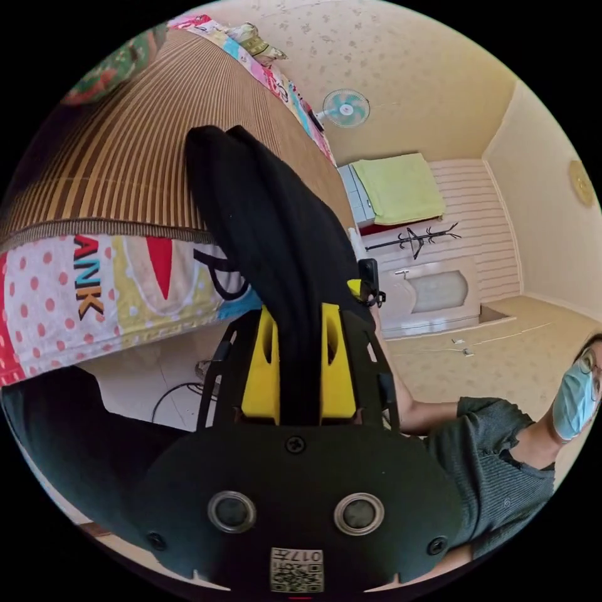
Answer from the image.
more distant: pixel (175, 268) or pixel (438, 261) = Pixel (438, 261)
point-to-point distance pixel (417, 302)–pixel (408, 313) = 0.26 meters
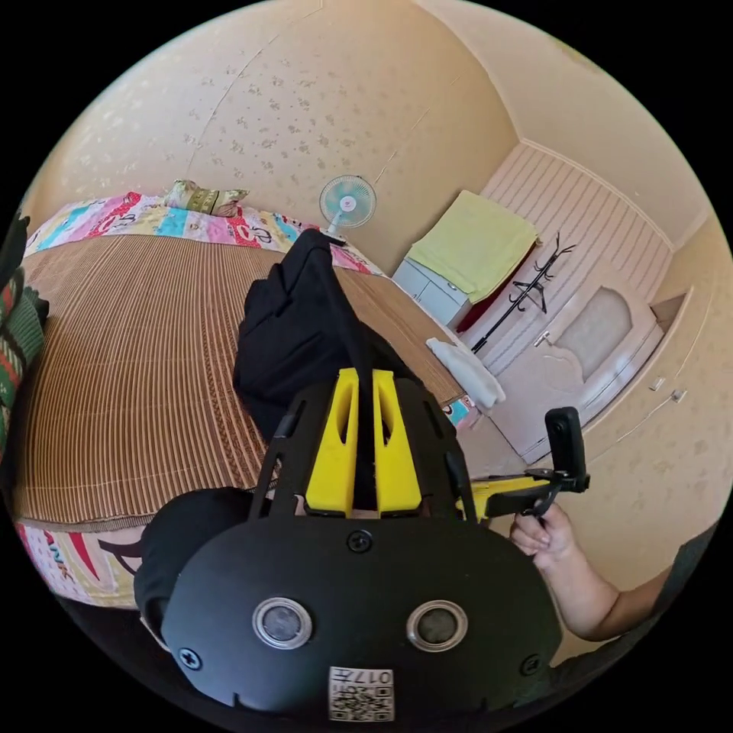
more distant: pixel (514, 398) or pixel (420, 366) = Pixel (514, 398)
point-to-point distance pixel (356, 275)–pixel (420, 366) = 0.76 meters
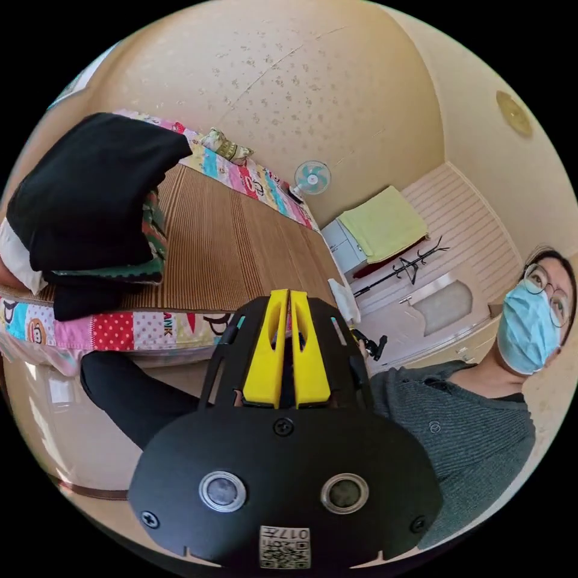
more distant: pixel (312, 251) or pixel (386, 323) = Pixel (386, 323)
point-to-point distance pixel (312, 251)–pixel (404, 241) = 2.03 meters
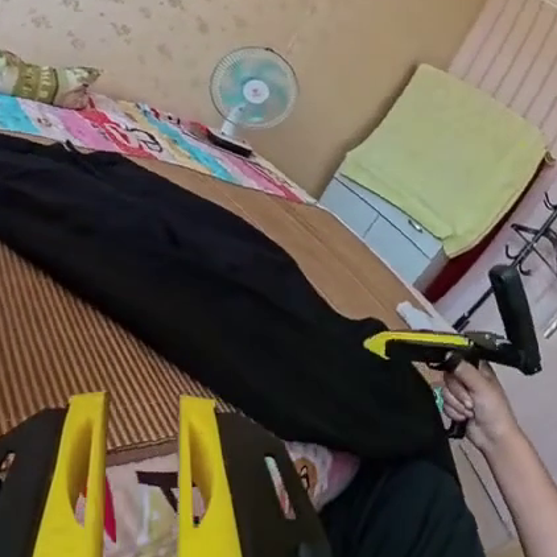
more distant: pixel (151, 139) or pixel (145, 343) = Pixel (151, 139)
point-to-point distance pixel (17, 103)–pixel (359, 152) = 2.66 meters
